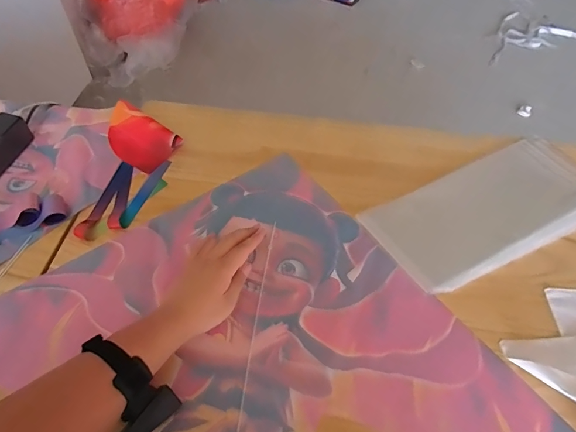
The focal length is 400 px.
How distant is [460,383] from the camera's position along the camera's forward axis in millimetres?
472

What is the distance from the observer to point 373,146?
0.687m

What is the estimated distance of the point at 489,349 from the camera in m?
0.500

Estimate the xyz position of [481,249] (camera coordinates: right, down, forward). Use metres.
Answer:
(0.247, 0.044, 0.557)

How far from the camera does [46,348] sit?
46.3 cm

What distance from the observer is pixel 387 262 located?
55.9 centimetres

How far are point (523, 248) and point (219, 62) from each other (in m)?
1.463

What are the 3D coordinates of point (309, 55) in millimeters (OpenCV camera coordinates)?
(85, -697, 1780)

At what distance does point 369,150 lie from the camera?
2.243 ft

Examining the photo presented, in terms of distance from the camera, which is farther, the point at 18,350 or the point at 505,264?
the point at 505,264

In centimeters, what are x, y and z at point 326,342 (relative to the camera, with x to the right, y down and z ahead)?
(4.4, 15.3, 48.9)

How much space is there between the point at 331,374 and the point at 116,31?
64.85 inches

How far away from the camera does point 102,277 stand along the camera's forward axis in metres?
0.524

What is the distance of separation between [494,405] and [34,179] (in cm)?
71.0

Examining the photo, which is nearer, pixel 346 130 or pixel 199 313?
pixel 199 313

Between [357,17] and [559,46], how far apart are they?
80.6 cm

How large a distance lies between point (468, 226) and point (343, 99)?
1.100 m

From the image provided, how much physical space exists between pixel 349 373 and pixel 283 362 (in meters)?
0.077

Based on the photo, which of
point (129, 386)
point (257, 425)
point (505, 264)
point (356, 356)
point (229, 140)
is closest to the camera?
point (129, 386)

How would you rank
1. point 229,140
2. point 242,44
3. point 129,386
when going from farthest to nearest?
point 242,44
point 229,140
point 129,386

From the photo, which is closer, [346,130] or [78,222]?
[78,222]

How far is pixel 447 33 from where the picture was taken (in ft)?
6.195

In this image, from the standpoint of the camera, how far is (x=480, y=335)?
0.505m
